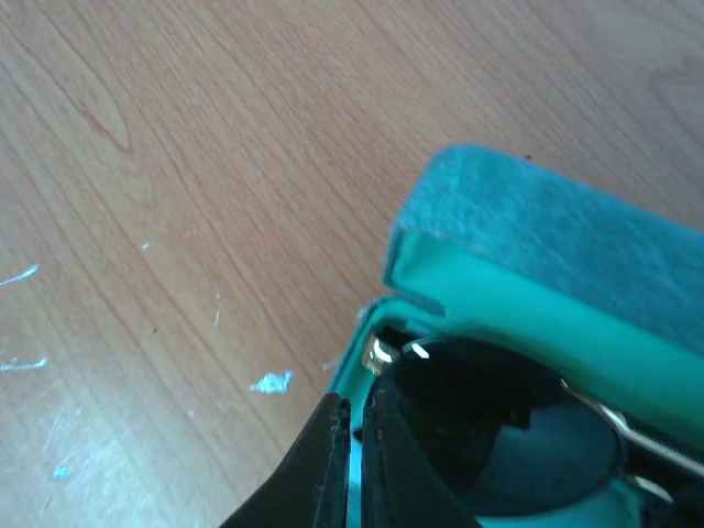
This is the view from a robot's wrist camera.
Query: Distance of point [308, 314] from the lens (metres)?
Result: 0.141 metres
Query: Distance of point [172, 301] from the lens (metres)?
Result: 0.143 metres
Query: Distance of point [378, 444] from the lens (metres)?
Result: 0.069 metres
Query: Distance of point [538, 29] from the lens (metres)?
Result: 0.162 metres
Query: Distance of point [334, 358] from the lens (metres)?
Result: 0.138 metres
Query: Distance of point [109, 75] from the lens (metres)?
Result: 0.163 metres
